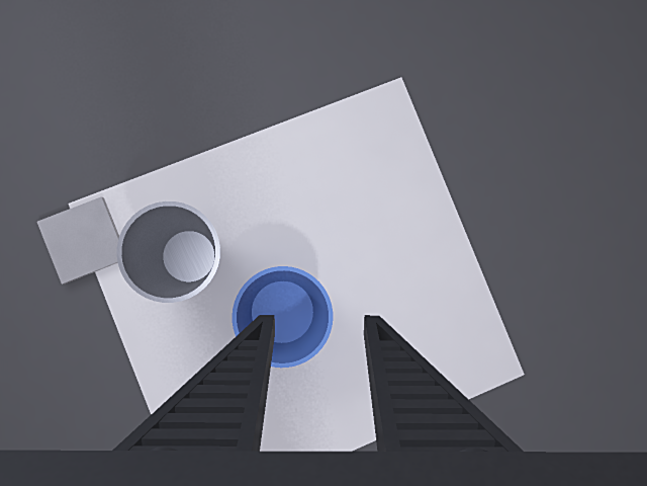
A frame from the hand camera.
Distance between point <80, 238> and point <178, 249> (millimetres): 75 mm
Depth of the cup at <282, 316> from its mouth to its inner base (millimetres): 55 mm
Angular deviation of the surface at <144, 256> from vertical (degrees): 7 deg
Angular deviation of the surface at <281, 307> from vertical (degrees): 90 deg
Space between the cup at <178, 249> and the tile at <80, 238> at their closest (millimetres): 24 mm
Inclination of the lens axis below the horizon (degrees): 84 deg
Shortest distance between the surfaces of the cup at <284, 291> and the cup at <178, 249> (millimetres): 21 mm
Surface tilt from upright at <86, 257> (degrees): 90 deg
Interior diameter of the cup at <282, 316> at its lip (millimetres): 65 mm
